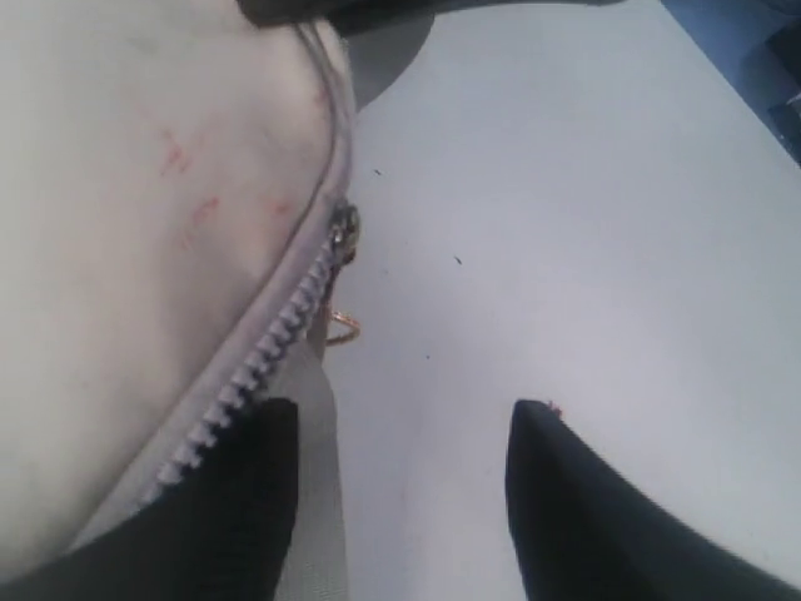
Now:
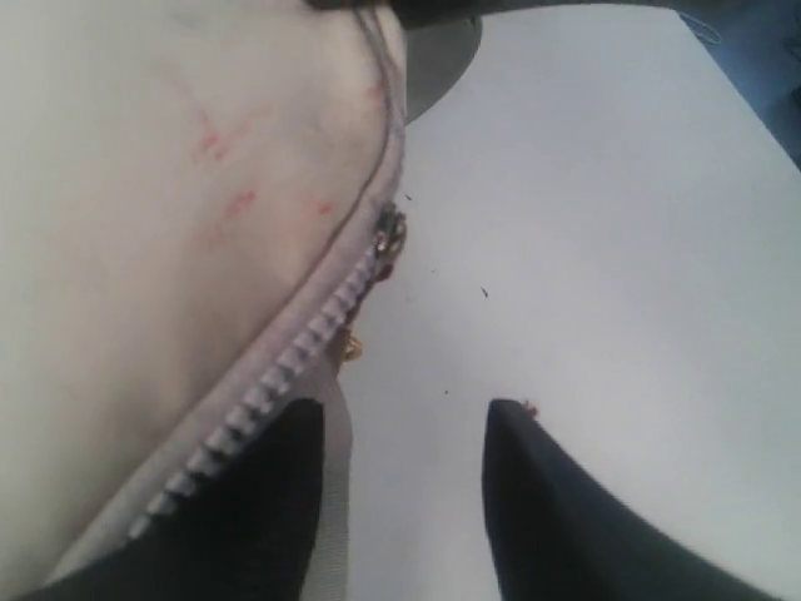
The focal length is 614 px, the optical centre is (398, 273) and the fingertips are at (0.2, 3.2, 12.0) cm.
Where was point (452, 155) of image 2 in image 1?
[416, 130]
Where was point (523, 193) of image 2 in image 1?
[490, 162]
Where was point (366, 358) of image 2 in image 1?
[360, 339]
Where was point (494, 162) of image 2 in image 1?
[459, 133]
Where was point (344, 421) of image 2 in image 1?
[328, 405]
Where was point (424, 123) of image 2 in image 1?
[386, 100]
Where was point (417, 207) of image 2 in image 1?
[385, 182]
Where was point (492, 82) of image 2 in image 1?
[452, 56]
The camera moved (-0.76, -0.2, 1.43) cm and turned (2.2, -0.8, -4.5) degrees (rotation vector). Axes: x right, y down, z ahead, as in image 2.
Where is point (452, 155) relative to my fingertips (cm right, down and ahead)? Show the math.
Match in image 1: (416, 130)
Lens distortion: small
Corrected for the turn = (416, 130) rotated by (-2.2, 0.8, 4.5) degrees = (435, 157)
Disparity in x = 435 - 452 = -17 px
Pixels from centre = 435 - 398 = 37 px
Depth = (focal length * move right - pixels from centre * move ahead) / disparity = (614 * (-0.76) - 37 * 1.43) / (-17) = (-466.64 - 52.91) / (-17) = -519.55 / (-17) = 30.6 cm
Right of the camera = (x - centre x) * depth / focal length = (452 - 398) * 30.6 / 614 = 2.7 cm
Down from the camera = (y - centre y) * depth / focal length = (155 - 273) * 30.6 / 614 = -5.9 cm
From the fingertips = (right, down, depth) - fingertips = (2.7, -5.9, 30.6) - (0.2, 3.2, 12.0) = (2.5, -9.1, 18.6) cm
Is that point where the fingertips would close? no
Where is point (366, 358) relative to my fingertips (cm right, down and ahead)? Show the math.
Match in image 1: (360, 339)
Lens distortion: small
Corrected for the turn = (360, 339) rotated by (-2.2, 0.8, 4.5) degrees = (362, 360)
Disparity in x = 362 - 366 = -4 px, too small to triangulate
Estimated depth ~ 24.0 cm
Right of the camera = (x - centre x) * depth / focal length = (366 - 398) * 24.0 / 614 = -1.3 cm
Down from the camera = (y - centre y) * depth / focal length = (358 - 273) * 24.0 / 614 = 3.3 cm
From the fingertips = (right, down, depth) - fingertips = (-1.3, 3.3, 24.0) - (0.2, 3.2, 12.0) = (-1.5, 0.1, 12.0) cm
Is that point where the fingertips would close? no
